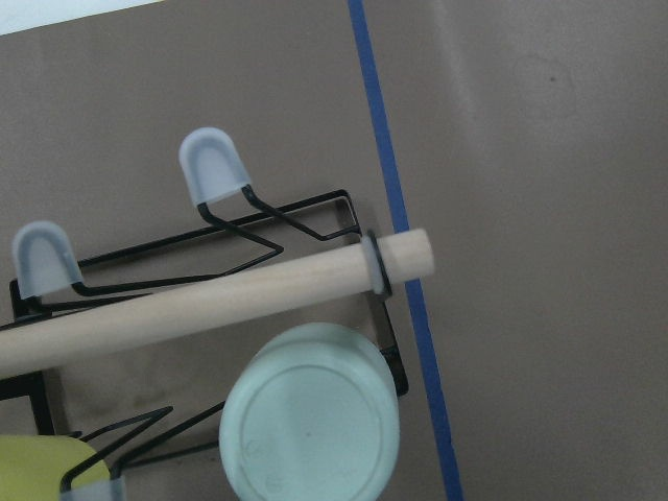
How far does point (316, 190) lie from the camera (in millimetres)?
326

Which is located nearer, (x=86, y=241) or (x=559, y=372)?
(x=559, y=372)

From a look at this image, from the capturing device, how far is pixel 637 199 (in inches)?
12.32

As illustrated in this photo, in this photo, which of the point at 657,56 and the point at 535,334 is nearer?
the point at 535,334

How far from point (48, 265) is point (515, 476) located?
0.278m

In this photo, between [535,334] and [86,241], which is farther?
[86,241]

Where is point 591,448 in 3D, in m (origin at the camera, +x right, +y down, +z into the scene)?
(0.156, 0.119, 0.294)

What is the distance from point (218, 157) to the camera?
163 millimetres

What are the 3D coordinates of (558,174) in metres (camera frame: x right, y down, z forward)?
(0.148, -0.051, 0.318)

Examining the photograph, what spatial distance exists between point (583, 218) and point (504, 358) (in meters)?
0.104

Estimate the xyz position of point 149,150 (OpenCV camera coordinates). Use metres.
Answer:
(-0.128, -0.071, 0.338)

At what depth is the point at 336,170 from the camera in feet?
1.075

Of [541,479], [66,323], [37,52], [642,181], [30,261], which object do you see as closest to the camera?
[66,323]

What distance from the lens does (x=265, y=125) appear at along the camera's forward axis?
13.20 inches

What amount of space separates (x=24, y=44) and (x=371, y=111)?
0.856ft

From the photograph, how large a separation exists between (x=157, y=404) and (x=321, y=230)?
155 mm

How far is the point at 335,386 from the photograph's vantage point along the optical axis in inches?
6.07

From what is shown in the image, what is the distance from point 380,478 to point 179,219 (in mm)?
234

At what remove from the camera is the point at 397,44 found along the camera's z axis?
338mm

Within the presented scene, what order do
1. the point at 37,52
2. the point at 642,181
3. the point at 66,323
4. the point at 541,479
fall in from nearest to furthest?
the point at 66,323
the point at 541,479
the point at 642,181
the point at 37,52

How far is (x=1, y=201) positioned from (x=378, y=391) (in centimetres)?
31.8

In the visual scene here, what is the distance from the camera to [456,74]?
332 mm

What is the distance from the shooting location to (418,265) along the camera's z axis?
0.135 m
